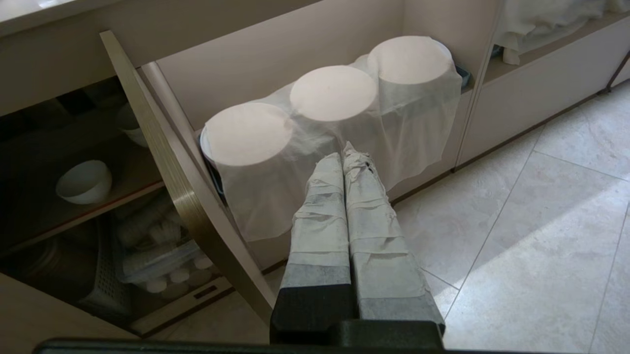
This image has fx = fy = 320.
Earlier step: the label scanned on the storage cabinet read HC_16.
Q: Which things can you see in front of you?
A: I can see an open cabinet with a white bowl on a shelf, three round shapes covered by thin white cloth, a tiled floor and my wrapped gripper fingers.
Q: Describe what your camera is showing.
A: My gripper, its fingers wrapped in pale tape, points toward three round, cloth-covered objects in a row beside an open cabinet above a tiled floor.
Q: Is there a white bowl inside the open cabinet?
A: Yes, a white bowl sits on a shelf in the open cabinet.
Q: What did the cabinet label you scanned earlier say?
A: The cabinet label read HC_16.
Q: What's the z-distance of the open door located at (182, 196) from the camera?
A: It's 21.3 cm away.
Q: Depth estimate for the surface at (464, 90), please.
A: Approximately 99.4 cm.
